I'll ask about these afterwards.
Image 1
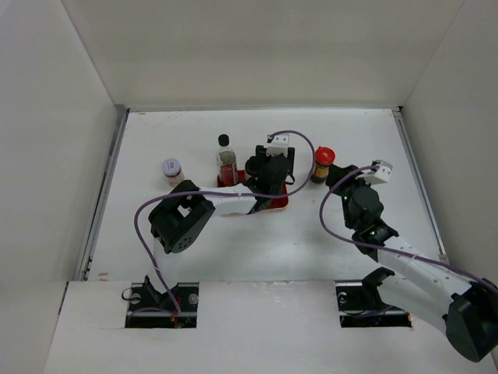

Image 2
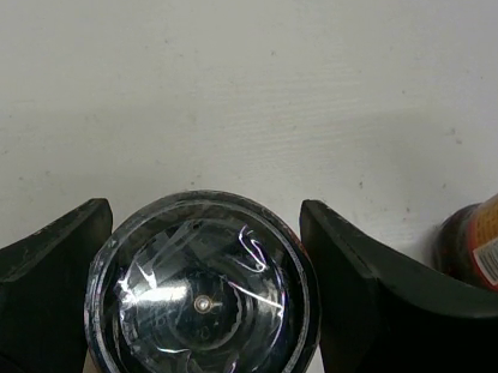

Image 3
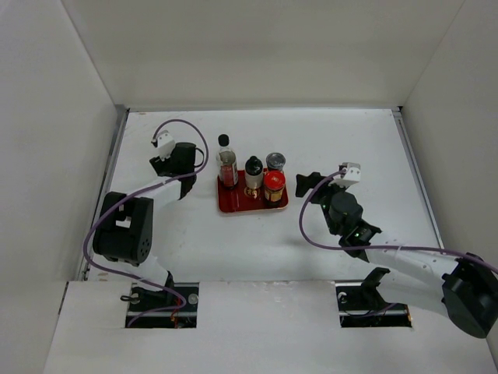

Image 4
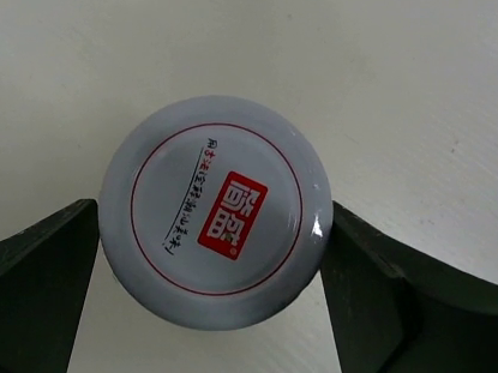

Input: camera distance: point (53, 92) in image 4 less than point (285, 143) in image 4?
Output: no
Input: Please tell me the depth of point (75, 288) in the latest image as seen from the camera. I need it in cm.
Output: 12.8 cm
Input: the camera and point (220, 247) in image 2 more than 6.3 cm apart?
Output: yes
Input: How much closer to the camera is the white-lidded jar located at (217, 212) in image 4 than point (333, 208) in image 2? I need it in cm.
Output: 16.4 cm
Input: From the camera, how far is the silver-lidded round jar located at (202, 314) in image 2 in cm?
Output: 12.2 cm
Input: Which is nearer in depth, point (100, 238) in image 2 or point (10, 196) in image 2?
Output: point (100, 238) in image 2
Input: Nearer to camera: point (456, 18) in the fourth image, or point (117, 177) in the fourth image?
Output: point (117, 177) in the fourth image
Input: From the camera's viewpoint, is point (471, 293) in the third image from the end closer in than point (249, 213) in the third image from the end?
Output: yes
